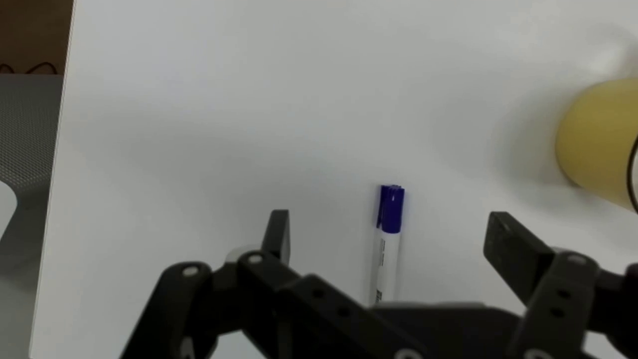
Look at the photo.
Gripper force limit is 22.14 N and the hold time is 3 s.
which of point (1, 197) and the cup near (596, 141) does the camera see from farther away Point (1, 197).
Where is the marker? The marker is on the white surface, between the gripper's two jaws.
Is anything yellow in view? Yes, there is a rounded yellow object at the right edge.
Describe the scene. A black gripper reaches over a white surface where a white marker with a blue cap lies. A rounded yellow object is partly visible at the right edge. A grey mesh surface and a bit of brown floor show past the left edge of the white surface.
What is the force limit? 22.14 N
